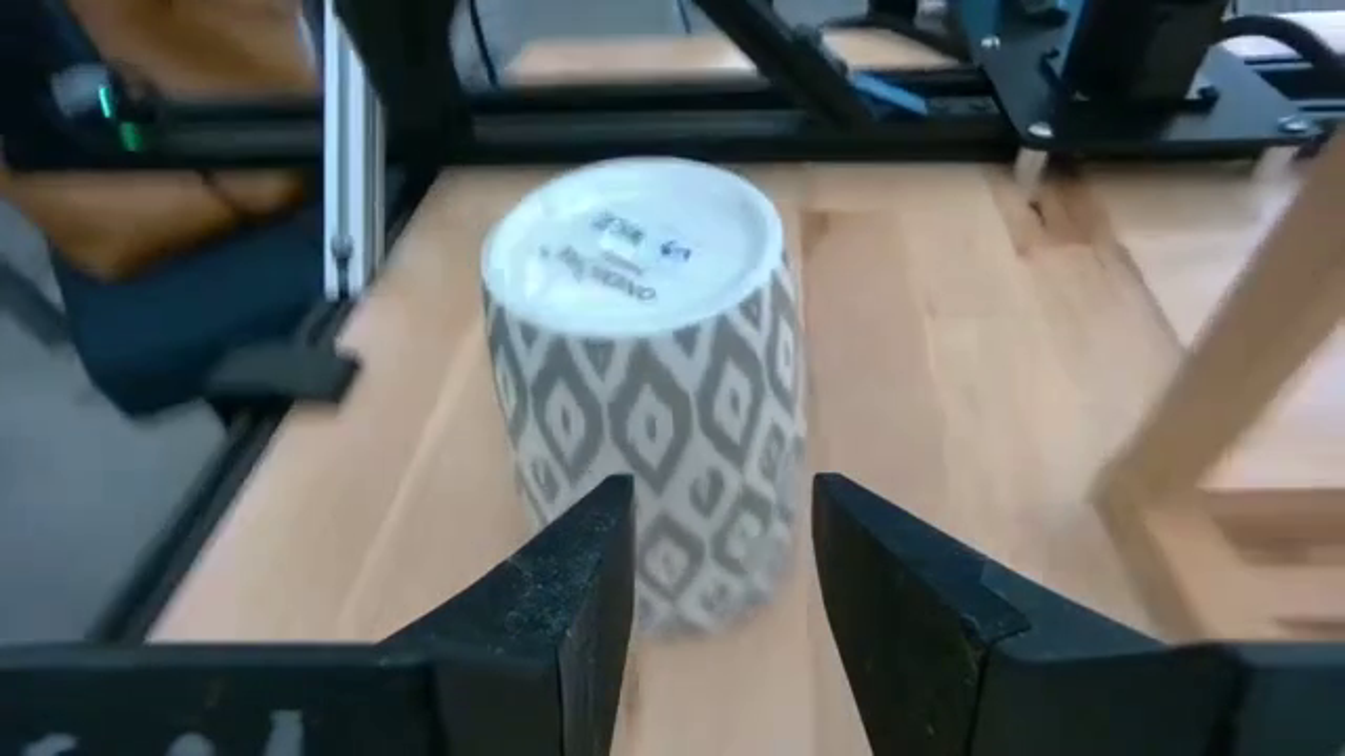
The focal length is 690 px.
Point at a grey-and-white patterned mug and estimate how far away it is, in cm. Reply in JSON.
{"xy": [639, 454], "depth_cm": 13.9}
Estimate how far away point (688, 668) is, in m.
0.182
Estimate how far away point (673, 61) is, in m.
0.457
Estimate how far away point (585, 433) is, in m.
0.138
